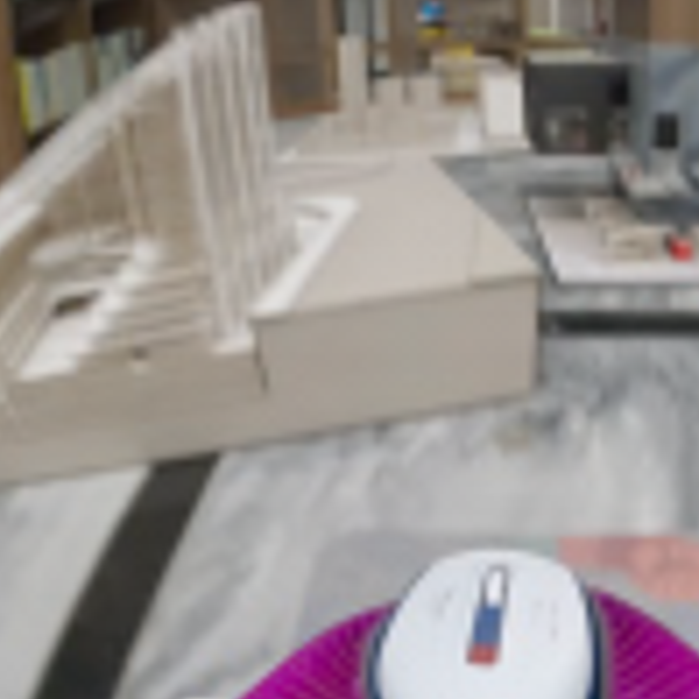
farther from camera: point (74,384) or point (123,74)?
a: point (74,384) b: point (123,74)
b
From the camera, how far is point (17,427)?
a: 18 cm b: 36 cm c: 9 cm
b
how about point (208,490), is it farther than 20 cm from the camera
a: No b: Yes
b
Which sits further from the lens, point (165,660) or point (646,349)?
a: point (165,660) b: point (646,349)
b
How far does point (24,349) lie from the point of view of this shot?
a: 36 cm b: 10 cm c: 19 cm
a
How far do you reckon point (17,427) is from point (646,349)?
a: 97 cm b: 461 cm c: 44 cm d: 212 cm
c
